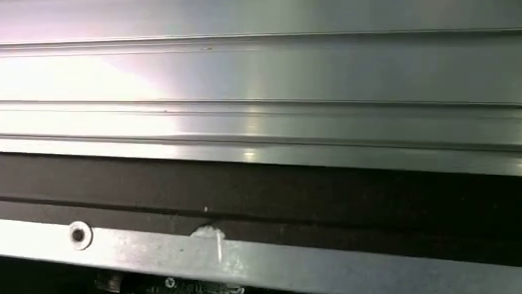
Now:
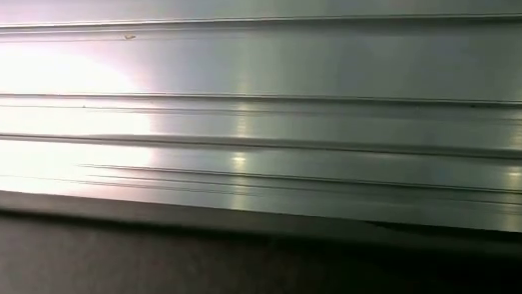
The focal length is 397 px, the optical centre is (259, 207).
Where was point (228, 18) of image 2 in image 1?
[302, 33]
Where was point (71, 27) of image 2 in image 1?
[156, 41]
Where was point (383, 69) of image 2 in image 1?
[443, 77]
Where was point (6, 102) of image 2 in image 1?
[93, 108]
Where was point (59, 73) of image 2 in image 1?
[144, 82]
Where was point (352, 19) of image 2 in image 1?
[415, 34]
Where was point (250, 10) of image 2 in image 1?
[322, 26]
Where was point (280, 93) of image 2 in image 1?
[350, 99]
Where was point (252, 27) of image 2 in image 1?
[324, 41]
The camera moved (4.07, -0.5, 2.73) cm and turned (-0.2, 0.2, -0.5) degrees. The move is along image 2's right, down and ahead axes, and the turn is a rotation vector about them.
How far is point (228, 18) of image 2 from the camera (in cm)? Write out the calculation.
In image 1: (302, 33)
Lens distortion: small
With the camera's turn undone = (302, 33) rotated by (0.2, -0.2, 0.5) degrees = (302, 32)
Parallax in x = 302 − 228 = 74 px
Pixels from centre = 302 − 259 = 43 px
Depth = (focal length × move right − pixels from centre × move ahead) ÷ parallax = (397 × 4.07 − 43 × 2.73) ÷ 74 = (1615.79 − 117.39) ÷ 74 = 1498.4 ÷ 74 = 20.2 cm
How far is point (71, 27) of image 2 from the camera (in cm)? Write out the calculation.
In image 1: (156, 41)
Lens distortion: small
With the camera's turn undone = (156, 41) rotated by (0.2, -0.2, 0.5) degrees = (156, 38)
Parallax in x = 156 − 71 = 85 px
Pixels from centre = 156 − 259 = -103 px
Depth = (focal length × move right − pixels from centre × move ahead) ÷ parallax = (397 × 4.07 − (-103) × 2.73) ÷ 85 = (1615.79 − (-281.19)) ÷ 85 = 1896.98 ÷ 85 = 22.3 cm
